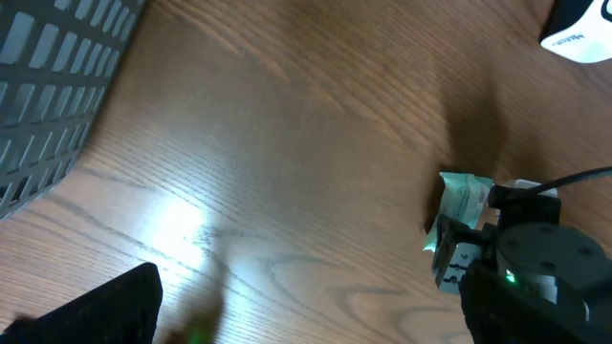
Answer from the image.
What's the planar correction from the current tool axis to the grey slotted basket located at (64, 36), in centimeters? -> 15.1 left, 6.4 up
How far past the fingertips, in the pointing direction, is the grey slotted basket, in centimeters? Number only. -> 13.8
